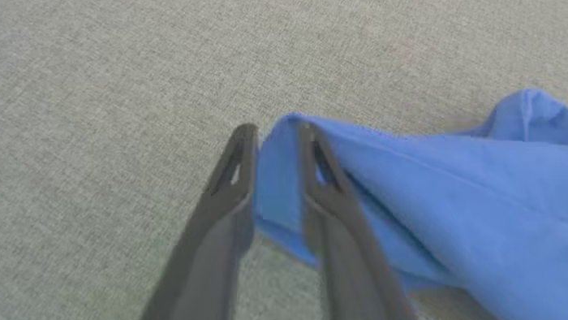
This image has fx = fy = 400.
quick q: point [225, 106] farther from cam than point [95, 238]? Write 1 for yes and 0 for no.

1

What's the camera depth reading for point [228, 108] in centimeters? Digits only.

17.0

Need the farther of point [420, 188] and point [431, 52] from the camera.

point [431, 52]

Can you tell how far point [472, 310] is from the camera in centimeters? Digits only.

15.7

Calculate the distance from point [420, 188] to point [152, 248]. (in centimeters) Digits only.

9.5

Give me the range from the camera to point [152, 248]. (in centimeters) Digits only.

14.6

